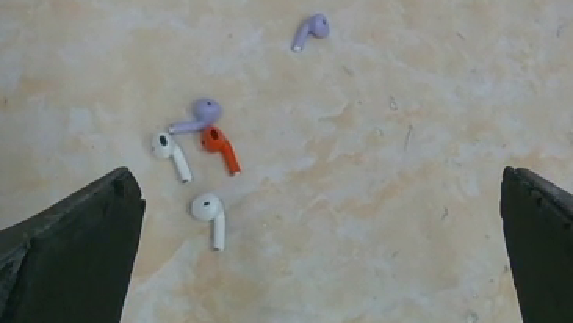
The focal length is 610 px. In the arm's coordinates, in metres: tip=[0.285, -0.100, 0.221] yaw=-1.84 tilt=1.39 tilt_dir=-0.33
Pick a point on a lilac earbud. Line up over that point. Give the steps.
Lilac earbud: pixel (207, 112)
Where the gripper would land: (195, 321)
Offset right in the picture: about -0.007 m
Offset up in the picture: about 0.115 m
Picture right, in the arm's axes = (cos(yaw), sin(yaw)) = (cos(-1.84), sin(-1.84)) = (-0.266, -0.964)
Picture up, in the arm's axes = (-sin(yaw), cos(yaw)) = (0.964, -0.266)
Move = offset right * picture right + offset up * picture up = -0.007 * (-0.266, -0.964) + 0.115 * (0.964, -0.266) = (0.113, -0.024) m
New position = tip + move = (0.285, -0.100) + (0.113, -0.024) = (0.398, -0.124) m
Distance to move = sqrt(0.113^2 + (-0.024)^2) = 0.116 m
Lined up before the move (within 0.02 m)? 0.116 >= 0.02, so no
